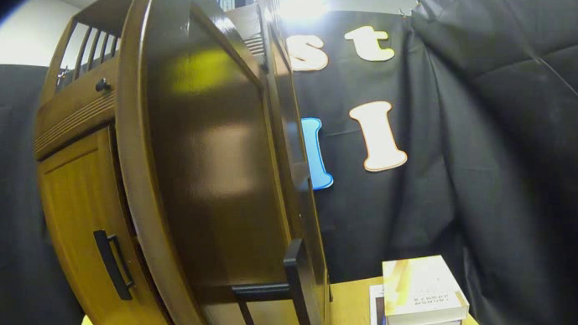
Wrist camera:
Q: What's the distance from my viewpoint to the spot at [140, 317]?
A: about 37.1cm
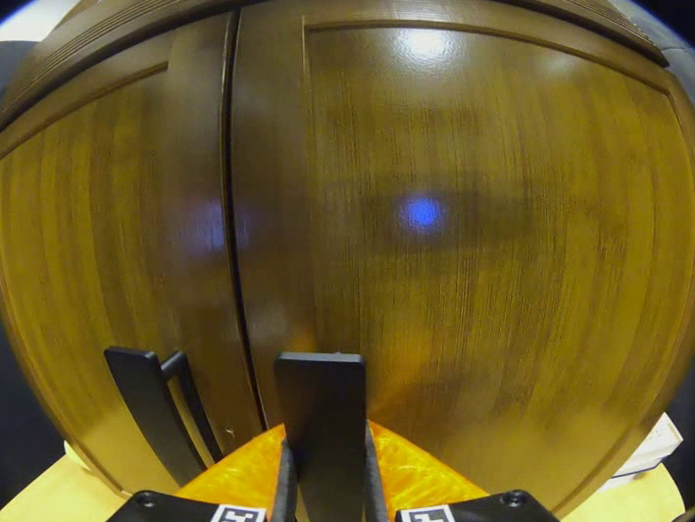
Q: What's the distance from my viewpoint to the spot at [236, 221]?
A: about 12.4cm
